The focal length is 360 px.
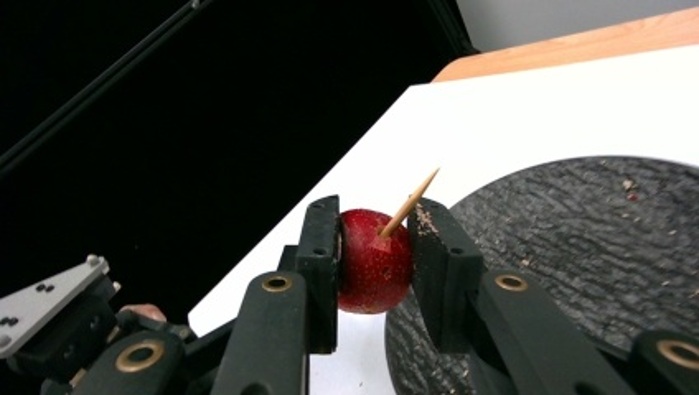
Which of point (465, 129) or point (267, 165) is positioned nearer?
point (465, 129)

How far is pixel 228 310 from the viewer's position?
0.451 metres

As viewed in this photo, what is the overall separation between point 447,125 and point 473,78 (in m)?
0.090

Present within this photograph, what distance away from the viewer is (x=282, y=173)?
1068 millimetres

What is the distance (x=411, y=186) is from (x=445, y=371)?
0.708 feet

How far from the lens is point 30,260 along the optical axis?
864mm

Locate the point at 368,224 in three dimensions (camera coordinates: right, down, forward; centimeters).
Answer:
(0.5, 0.7, 9.3)

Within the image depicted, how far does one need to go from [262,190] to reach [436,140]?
72.1cm

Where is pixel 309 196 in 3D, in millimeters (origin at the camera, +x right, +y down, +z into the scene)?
(-59, -1, 535)

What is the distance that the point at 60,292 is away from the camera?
199 mm

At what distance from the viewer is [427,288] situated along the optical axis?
0.085 meters

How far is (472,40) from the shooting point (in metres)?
1.302

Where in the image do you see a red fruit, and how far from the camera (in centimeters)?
(375, 260), 8.9 centimeters

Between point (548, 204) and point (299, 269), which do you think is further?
point (548, 204)

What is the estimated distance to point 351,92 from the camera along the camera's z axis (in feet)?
3.632

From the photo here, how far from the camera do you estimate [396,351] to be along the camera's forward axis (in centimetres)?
23.3

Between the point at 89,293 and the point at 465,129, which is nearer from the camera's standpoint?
the point at 89,293

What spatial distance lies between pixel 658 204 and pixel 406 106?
38.1 centimetres
